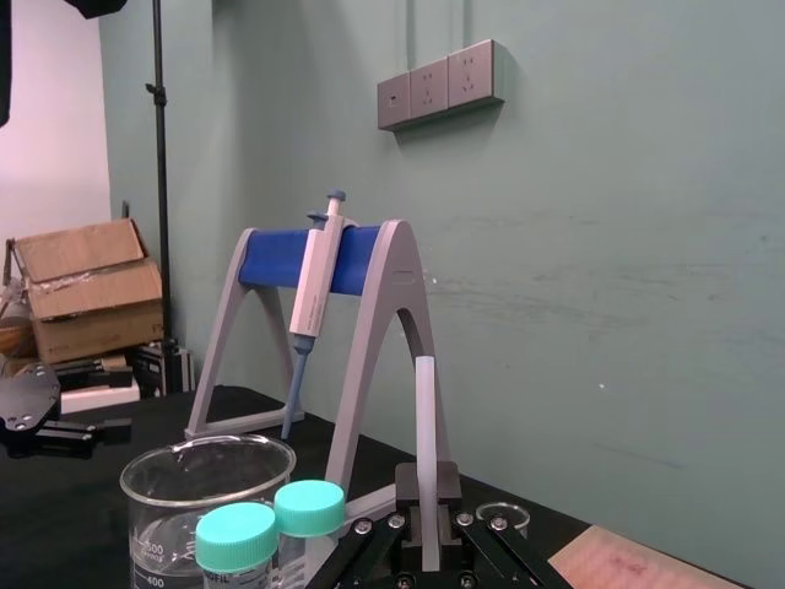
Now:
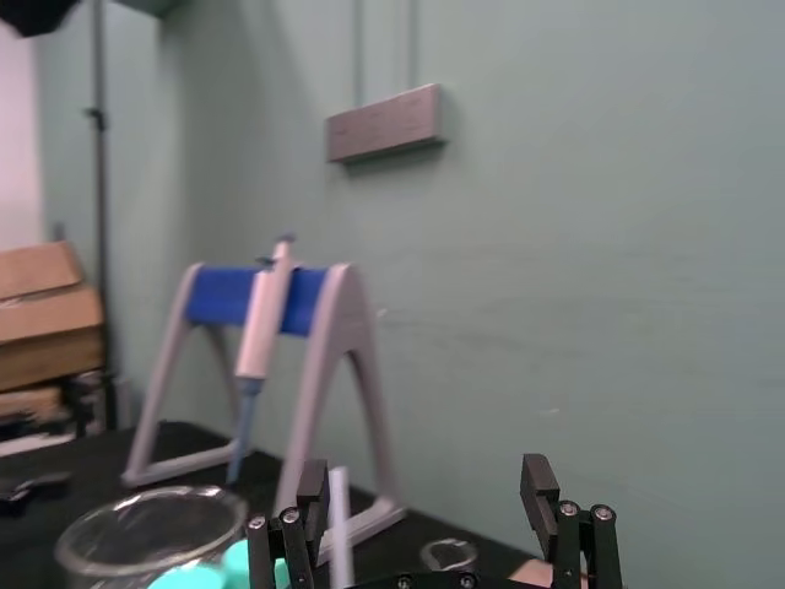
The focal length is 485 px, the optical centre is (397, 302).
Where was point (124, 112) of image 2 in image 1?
[182, 91]
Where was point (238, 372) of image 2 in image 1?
[291, 330]
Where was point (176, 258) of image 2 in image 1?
[231, 232]
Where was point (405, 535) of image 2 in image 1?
hidden
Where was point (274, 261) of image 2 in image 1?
[325, 219]
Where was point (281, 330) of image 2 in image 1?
[333, 289]
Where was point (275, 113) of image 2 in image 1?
[326, 82]
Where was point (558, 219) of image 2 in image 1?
[623, 178]
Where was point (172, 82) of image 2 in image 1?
[226, 58]
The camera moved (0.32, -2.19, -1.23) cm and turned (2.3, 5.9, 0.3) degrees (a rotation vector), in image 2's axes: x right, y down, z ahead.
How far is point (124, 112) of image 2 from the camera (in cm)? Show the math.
Match in image 1: (182, 91)
Lens distortion: small
Corrected for the turn = (182, 91) rotated by (-2.3, -5.9, -0.3) degrees = (122, 105)
Shift in y = 105 − 112 = -7 px, too small to triangulate
Depth ≈ 163.3 cm
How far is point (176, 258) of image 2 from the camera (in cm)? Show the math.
Match in image 1: (231, 232)
Lens distortion: small
Corrected for the turn = (231, 232) rotated by (-2.3, -5.9, -0.3) degrees = (174, 250)
Shift in y = 250 − 258 = -8 px, too small to triangulate
Depth ≈ 144.9 cm
